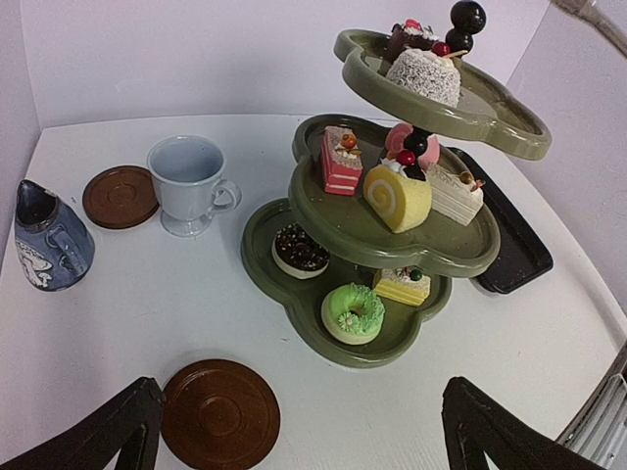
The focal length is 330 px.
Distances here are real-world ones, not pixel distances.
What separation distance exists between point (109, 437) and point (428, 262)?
0.249 meters

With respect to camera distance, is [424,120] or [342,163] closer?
[424,120]

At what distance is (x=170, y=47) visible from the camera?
0.464m

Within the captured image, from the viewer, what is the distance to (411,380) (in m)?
0.332

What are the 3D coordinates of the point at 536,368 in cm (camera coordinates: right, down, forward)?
(33.9, 20.3, 37.5)

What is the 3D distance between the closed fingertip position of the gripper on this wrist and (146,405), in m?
0.048

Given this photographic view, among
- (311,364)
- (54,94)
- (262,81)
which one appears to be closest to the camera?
(311,364)

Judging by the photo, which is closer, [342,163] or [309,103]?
[342,163]

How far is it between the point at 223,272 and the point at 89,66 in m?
0.415

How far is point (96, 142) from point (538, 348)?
76.2 cm

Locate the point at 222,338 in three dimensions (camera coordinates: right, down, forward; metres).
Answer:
(-0.081, 0.109, 0.316)

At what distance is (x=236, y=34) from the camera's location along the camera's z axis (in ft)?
1.611

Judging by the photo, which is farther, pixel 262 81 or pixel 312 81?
pixel 312 81

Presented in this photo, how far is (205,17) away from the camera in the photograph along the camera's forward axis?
447 millimetres

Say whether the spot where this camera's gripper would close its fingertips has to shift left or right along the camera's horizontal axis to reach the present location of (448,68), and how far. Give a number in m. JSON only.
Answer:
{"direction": "right", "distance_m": 0.097}

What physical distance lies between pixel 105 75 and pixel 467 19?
0.533 m

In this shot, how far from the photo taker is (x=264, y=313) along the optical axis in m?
0.346

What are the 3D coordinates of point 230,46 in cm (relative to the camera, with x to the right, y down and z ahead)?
(-12.6, -31.5, 50.5)

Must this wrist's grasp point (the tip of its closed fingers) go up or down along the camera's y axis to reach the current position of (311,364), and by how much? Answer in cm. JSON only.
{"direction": "down", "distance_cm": 8.4}

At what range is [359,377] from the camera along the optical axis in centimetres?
32.2

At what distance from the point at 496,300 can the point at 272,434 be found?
0.379 metres

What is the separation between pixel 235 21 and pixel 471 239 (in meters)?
0.484

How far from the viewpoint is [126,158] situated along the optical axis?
1.456 ft

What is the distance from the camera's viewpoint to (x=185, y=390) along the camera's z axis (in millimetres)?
262

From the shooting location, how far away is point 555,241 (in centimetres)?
60.8

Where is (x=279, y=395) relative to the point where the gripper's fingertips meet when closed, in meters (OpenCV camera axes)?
(-0.023, 0.105, 0.198)

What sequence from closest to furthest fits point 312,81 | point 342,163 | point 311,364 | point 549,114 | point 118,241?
1. point 342,163
2. point 311,364
3. point 118,241
4. point 312,81
5. point 549,114
